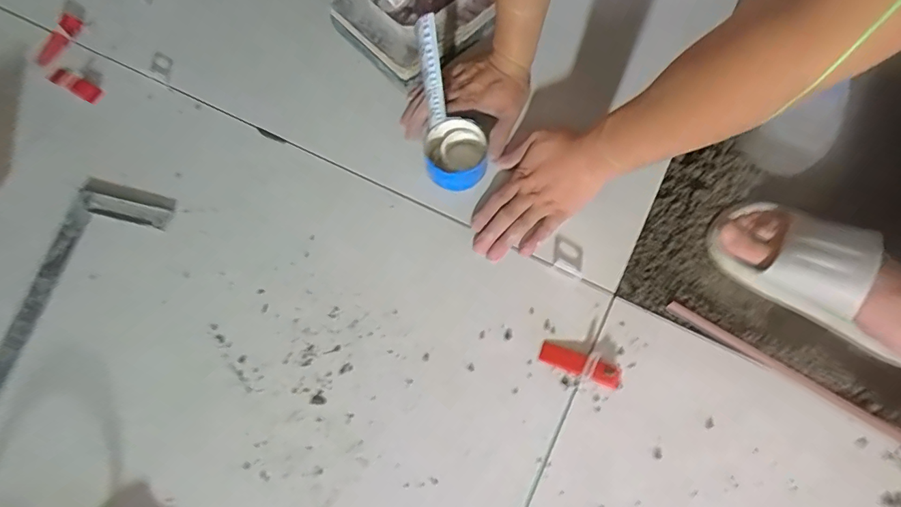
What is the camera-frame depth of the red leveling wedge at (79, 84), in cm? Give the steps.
Edges: (53, 72), (101, 98)
Real size parallel to the image plane ≈ 7.6 cm
Size in pixels = √((101 − 53)² + (98 − 72)²) = 55 px
Focal length ≈ 450 px
Distance = focal length × real size ÷ size in pixels = 450 × 7.6 ÷ 55 = 62.2 cm
